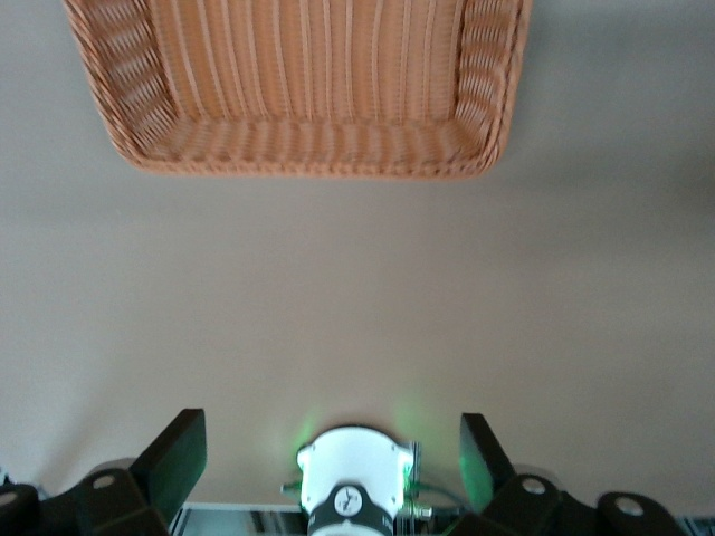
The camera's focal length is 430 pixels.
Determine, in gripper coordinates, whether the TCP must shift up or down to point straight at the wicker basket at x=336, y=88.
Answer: Move the gripper up.
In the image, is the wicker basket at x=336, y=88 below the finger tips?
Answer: No.
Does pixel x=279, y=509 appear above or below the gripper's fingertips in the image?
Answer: Pixel x=279, y=509 appears below the gripper's fingertips in the image.
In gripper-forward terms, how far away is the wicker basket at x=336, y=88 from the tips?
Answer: Roughly 10.1 in ahead of the tips.
